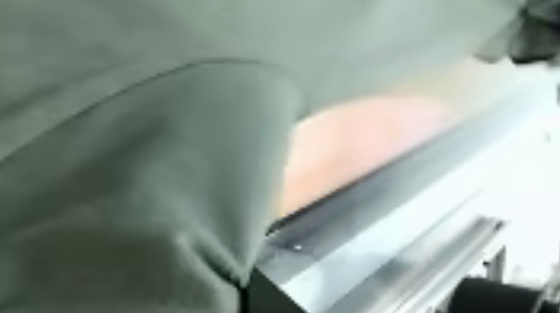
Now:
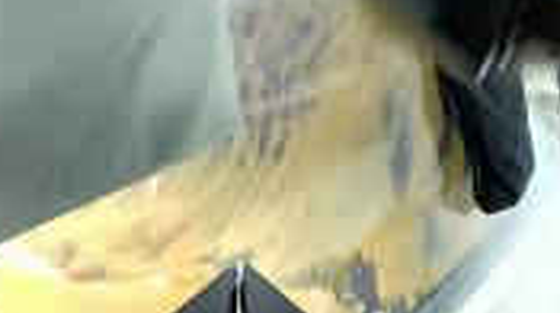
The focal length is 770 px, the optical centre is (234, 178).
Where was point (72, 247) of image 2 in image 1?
out of view
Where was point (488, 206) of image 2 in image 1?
[520, 55]
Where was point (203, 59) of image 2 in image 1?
out of view
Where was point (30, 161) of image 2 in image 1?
out of view
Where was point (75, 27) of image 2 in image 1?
out of view
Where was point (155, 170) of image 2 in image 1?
out of view
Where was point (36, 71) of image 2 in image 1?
out of view
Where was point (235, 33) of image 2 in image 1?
out of view
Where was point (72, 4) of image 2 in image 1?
out of view
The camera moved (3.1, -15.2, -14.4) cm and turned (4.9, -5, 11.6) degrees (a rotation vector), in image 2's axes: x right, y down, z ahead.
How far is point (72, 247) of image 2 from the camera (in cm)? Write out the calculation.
Match in image 1: out of view, so can't triangulate
Depth by eye ≈ 43.4 cm
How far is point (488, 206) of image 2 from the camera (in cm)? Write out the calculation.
Match in image 1: (520, 55)
Lens distortion: small
Corrected for the turn = (520, 55) rotated by (-4.9, 5, -11.6) degrees = (569, 55)
Shift in y = 55 - 206 = -151 px
Pixels from centre = 55 - 178 = -123 px
Depth = (focal length * move down - pixels from centre * move ahead) / shift = (770 * (-15.2) - (-123) * (-14.4)) / (-151) = (-11704 - 1771.2) / (-151) = -13475.2 / (-151) = 89.2 cm
